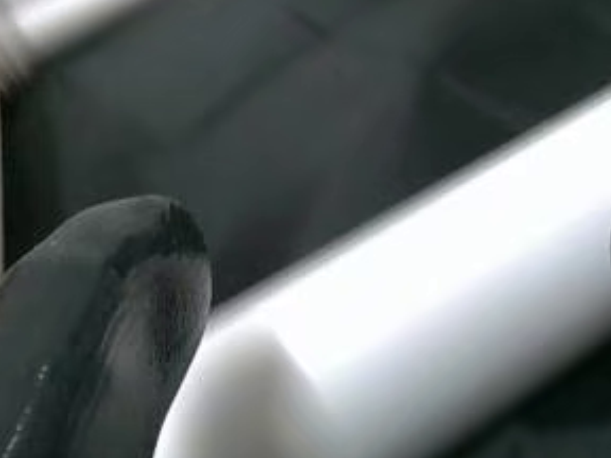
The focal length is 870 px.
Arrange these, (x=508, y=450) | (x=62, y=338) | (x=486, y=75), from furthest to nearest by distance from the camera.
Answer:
(x=486, y=75), (x=508, y=450), (x=62, y=338)

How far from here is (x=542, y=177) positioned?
0.512 ft

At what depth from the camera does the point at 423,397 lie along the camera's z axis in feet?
0.479

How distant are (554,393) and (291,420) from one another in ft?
0.152

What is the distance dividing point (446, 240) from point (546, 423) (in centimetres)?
3.5

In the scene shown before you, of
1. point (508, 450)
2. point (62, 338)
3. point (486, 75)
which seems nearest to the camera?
point (62, 338)

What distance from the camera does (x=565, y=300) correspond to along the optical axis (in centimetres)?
15.0

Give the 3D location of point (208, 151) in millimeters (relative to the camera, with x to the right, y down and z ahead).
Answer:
(-36, -30, 325)

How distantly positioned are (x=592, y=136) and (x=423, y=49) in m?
0.158

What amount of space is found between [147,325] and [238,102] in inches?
11.14

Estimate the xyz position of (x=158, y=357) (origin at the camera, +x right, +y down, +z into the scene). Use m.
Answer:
(-0.014, 0.012, 0.085)

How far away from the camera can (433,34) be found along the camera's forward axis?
1.043 ft

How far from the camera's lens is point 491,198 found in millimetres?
157

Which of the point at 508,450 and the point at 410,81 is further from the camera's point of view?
the point at 410,81

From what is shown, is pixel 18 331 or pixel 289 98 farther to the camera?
pixel 289 98

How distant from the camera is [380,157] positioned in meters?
0.253

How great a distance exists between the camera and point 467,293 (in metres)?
0.147

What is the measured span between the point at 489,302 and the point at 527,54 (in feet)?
0.474

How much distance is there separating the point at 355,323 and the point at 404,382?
0.50 inches

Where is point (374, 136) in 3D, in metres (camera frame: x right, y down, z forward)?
(0.022, -0.029, 0.268)

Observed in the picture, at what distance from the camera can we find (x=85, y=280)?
2.91 inches

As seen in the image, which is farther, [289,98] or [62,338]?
[289,98]

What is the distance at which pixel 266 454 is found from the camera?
0.141 meters
